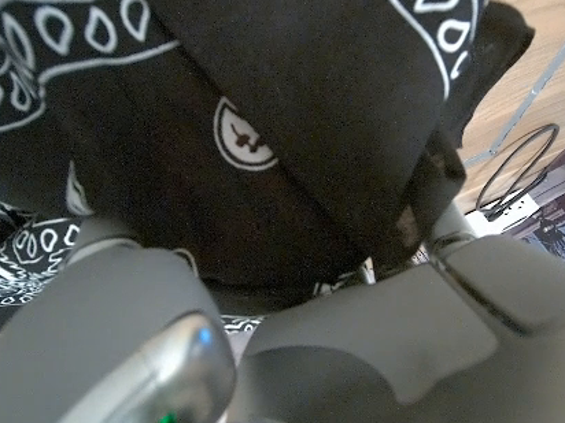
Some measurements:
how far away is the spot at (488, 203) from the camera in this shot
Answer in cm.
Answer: 55.5cm
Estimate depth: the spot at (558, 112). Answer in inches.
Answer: 14.2in
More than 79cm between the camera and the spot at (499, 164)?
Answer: no
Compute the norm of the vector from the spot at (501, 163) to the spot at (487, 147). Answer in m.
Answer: 0.090m
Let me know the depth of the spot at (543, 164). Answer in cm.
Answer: 50.7cm
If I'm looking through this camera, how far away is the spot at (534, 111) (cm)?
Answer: 33.0cm
